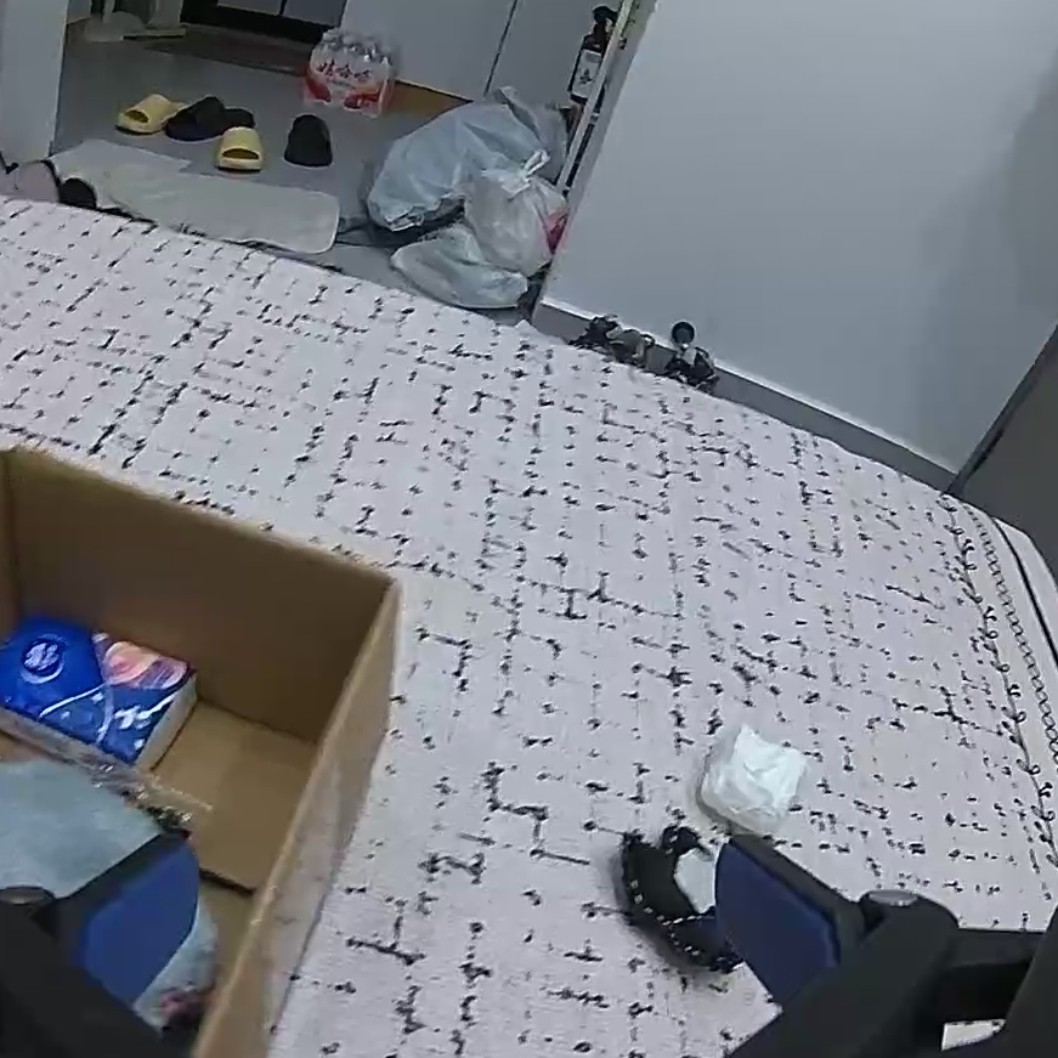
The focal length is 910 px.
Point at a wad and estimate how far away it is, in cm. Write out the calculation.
Pixel: (751, 775)
Edges: (725, 829), (769, 741)
Size in pixels = √((769 - 725)² + (829 - 741)²) = 98 px
True size ≈ 4.4 cm
Distance from the camera = focal length · true size / size in pixels = 910 · 4.4 / 98 = 40.9 cm
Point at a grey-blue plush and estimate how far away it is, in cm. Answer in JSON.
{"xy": [23, 841], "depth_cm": 19.7}
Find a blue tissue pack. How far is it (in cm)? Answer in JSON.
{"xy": [83, 690], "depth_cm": 30.1}
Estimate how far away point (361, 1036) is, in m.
0.275
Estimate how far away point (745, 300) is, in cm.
149.1
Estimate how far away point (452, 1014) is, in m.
0.290
